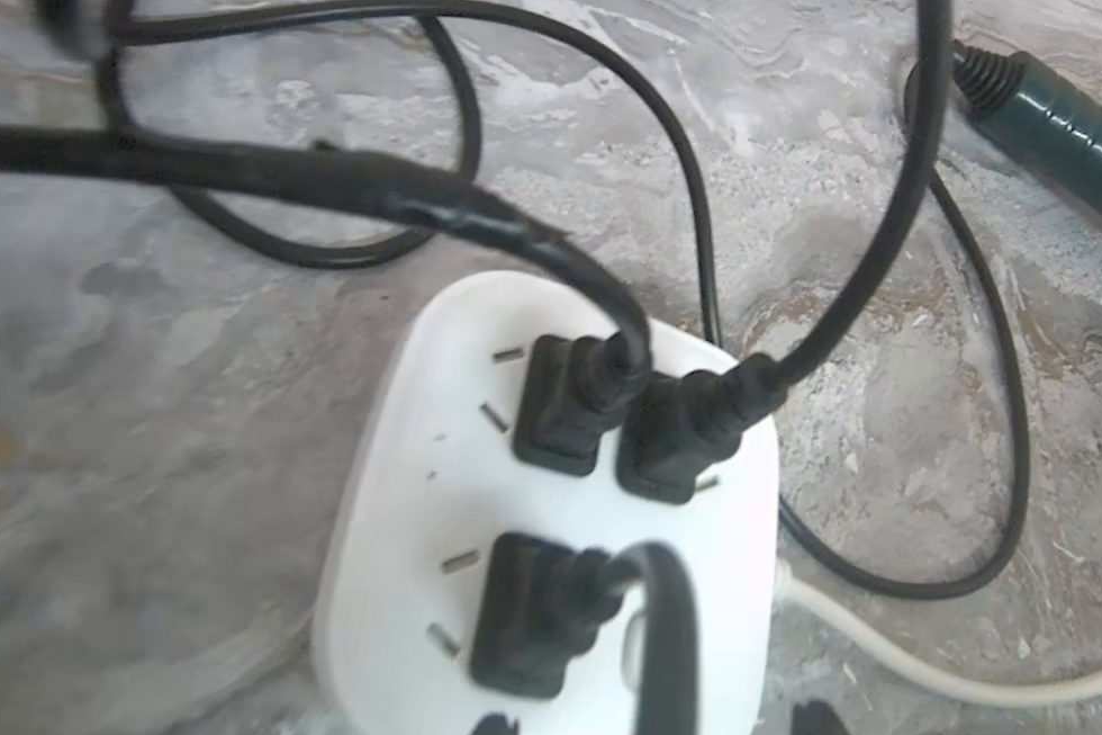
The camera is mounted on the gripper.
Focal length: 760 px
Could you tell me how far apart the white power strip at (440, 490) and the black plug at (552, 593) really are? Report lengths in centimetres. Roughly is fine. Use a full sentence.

A string stretched from the white power strip at (440, 490) to the black plug at (552, 593) would measure 3 centimetres.

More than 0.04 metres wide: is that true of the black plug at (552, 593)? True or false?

false

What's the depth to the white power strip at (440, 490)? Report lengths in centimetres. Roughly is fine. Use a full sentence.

In camera coordinates, the white power strip at (440, 490) has a depth of 15 centimetres.

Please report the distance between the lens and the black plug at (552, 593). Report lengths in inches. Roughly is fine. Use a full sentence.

Measured from the camera, the black plug at (552, 593) is 5 inches away.

